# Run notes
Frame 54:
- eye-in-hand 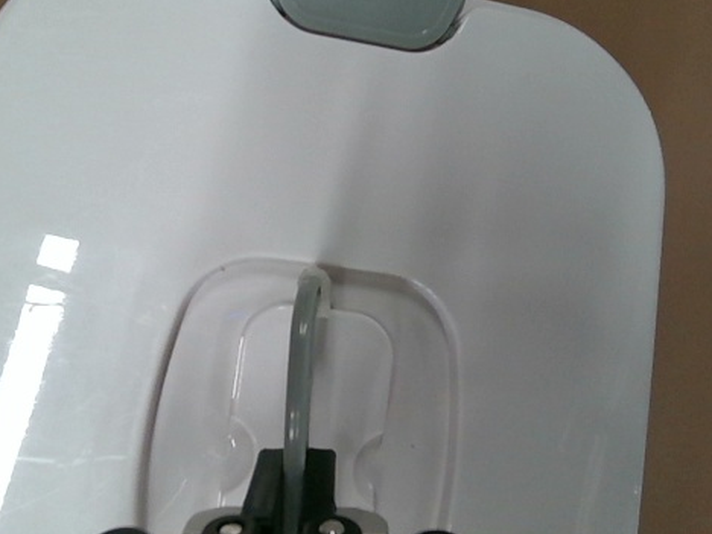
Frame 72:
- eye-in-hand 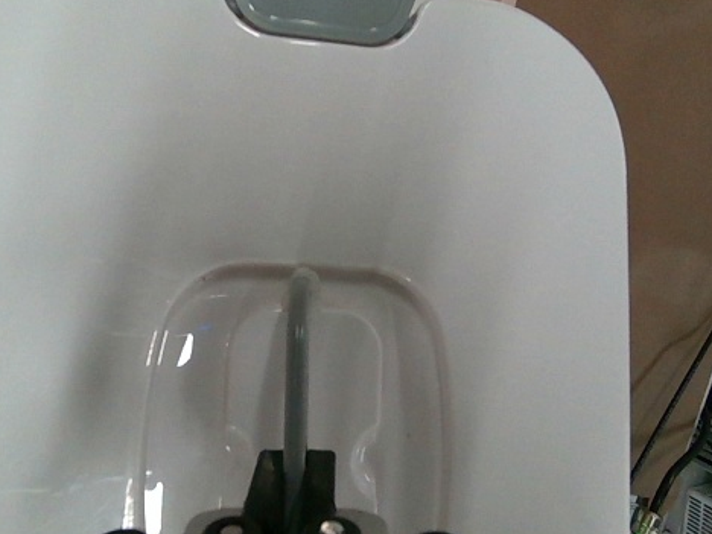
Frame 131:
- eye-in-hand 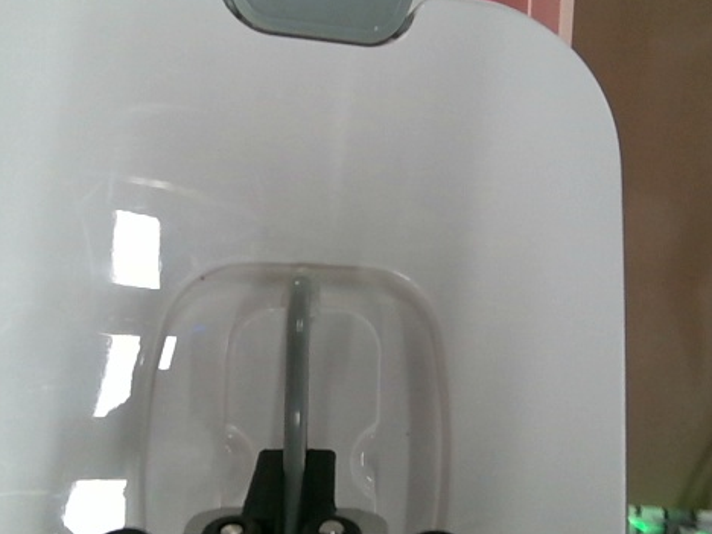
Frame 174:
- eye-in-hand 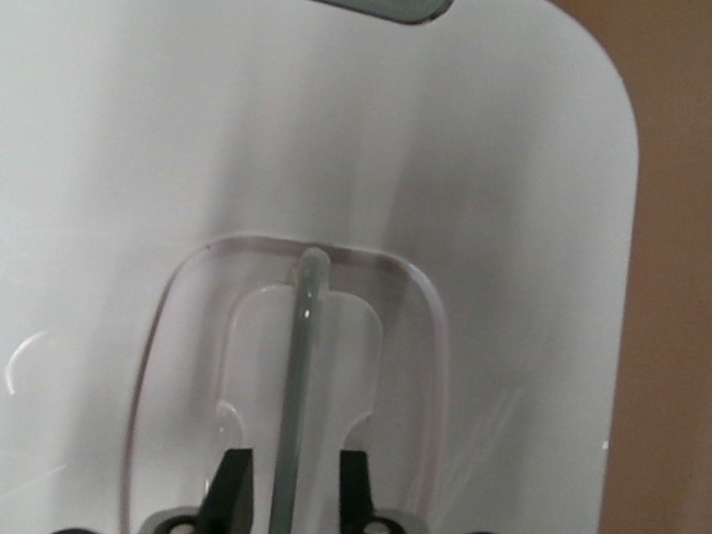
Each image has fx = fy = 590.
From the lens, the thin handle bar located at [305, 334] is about 19.9 cm away.
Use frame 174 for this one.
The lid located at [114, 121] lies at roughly 19.9 cm from the camera.
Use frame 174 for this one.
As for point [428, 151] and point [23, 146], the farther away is point [428, 151].
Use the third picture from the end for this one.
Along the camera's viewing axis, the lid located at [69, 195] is 16.9 cm out.
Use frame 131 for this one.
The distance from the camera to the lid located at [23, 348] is 16.9 cm.
